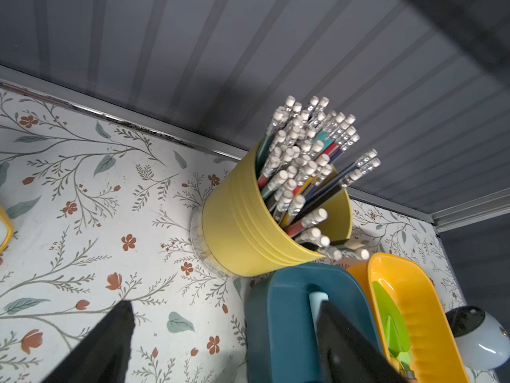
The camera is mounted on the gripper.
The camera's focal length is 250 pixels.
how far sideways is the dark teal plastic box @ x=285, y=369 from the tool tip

0.074 metres right

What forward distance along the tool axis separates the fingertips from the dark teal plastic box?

about 0.107 metres

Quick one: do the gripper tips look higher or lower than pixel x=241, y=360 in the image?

higher

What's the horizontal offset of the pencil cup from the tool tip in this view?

0.018 metres right

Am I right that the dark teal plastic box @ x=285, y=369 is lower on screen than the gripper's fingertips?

yes

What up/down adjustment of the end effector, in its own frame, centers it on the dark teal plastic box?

0.249 metres down

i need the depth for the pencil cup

about 0.234 metres

